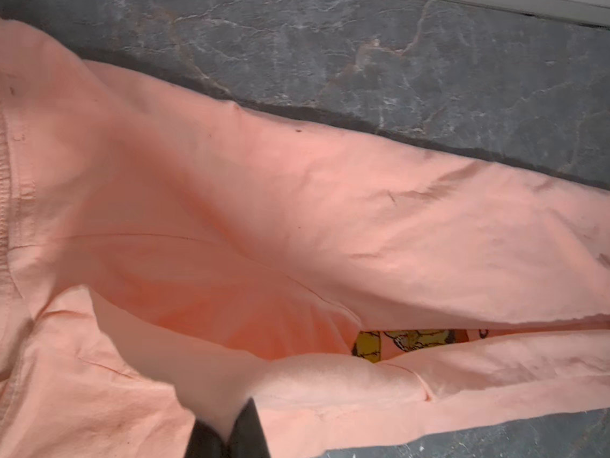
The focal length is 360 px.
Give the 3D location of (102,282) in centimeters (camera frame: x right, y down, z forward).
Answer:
(-11.6, 2.9, 18.8)

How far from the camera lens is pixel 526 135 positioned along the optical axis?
16.74 inches

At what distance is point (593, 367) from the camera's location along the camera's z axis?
0.436 m

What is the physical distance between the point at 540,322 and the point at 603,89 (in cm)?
27.2

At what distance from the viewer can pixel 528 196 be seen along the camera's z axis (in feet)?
1.333

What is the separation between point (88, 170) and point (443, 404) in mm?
329

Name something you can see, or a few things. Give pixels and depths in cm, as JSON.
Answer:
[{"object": "yellow graphic", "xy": [409, 344], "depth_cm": 32.6}]

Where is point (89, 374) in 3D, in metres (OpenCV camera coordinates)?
(-0.124, 0.079, 0.189)

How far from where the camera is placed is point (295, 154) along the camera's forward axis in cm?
26.6

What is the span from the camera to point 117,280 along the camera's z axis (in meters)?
0.193

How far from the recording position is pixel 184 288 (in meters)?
0.216

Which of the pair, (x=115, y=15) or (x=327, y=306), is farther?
(x=327, y=306)

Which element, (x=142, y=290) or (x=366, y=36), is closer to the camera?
(x=142, y=290)

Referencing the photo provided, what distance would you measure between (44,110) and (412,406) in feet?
1.107

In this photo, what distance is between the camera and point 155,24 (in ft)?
0.715

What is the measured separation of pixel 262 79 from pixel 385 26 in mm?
129

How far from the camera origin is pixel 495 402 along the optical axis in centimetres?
38.2

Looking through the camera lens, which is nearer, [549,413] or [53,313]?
[53,313]
